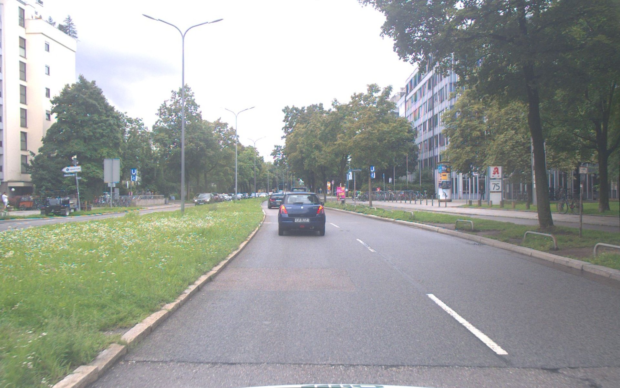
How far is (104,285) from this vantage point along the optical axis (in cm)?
701

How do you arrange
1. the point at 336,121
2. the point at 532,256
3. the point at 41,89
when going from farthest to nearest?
the point at 41,89, the point at 336,121, the point at 532,256

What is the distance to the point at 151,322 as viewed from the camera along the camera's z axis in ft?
18.8

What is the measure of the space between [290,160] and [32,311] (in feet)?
244

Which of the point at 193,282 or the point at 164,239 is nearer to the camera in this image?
the point at 193,282

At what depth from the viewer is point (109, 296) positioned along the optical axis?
21.1 feet

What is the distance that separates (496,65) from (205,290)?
12653 mm

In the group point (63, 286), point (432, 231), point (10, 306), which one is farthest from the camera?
point (432, 231)

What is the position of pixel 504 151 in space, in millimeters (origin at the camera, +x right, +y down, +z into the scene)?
(16474, -3264, 45270)

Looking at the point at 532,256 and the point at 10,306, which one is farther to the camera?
the point at 532,256

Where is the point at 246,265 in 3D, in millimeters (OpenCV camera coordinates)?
(-1419, 1490, 10848)

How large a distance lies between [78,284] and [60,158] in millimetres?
62617

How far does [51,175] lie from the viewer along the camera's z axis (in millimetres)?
61431

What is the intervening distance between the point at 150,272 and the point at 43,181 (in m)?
59.7

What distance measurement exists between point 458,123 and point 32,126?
53109mm

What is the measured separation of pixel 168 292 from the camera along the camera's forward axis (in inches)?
274

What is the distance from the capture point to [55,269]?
8.33 m

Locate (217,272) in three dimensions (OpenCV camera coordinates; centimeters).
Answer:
(-178, 140, 949)

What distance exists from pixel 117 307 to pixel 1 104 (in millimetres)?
66911

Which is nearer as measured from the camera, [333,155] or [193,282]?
[193,282]

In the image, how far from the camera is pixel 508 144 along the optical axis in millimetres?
45136

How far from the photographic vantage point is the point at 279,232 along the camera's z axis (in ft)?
63.6

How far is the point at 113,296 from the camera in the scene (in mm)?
6481
